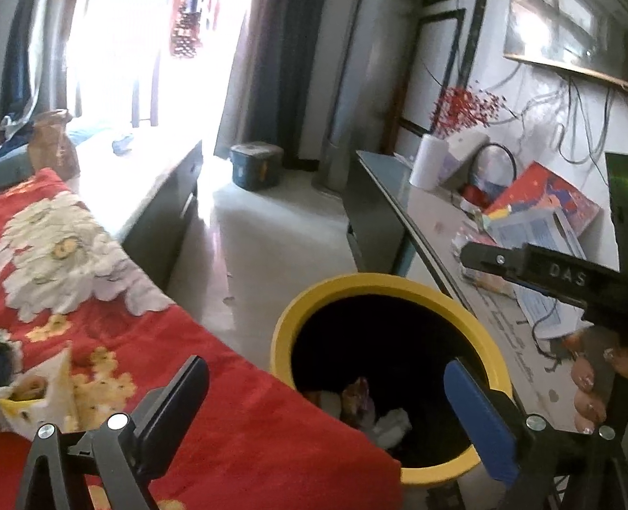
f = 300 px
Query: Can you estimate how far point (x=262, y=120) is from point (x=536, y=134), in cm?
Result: approximately 161.5 centimeters
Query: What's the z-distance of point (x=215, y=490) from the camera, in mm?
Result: approximately 109 millimeters
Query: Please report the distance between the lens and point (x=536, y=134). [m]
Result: approximately 0.679 meters
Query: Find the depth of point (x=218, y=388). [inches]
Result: approximately 6.4 inches
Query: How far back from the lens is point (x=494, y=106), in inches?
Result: approximately 29.4 inches
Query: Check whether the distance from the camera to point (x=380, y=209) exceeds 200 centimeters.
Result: no
